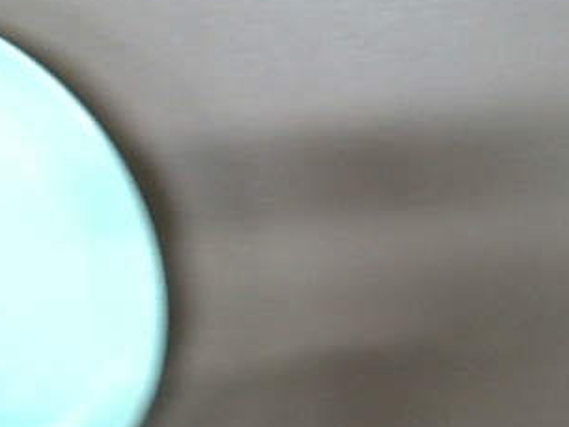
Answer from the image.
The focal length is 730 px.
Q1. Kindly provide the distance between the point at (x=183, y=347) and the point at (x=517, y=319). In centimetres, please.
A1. Just about 12.1 cm.

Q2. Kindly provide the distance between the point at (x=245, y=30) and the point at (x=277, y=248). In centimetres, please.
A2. Just about 7.4 cm.

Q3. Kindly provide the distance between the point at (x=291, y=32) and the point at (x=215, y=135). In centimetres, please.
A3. Just about 4.2 cm.

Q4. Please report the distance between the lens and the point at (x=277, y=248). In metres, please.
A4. Roughly 0.258 m.

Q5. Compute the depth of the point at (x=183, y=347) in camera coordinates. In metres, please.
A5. 0.270 m from the camera.

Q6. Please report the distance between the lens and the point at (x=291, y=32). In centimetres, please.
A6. That's 24.2 cm.

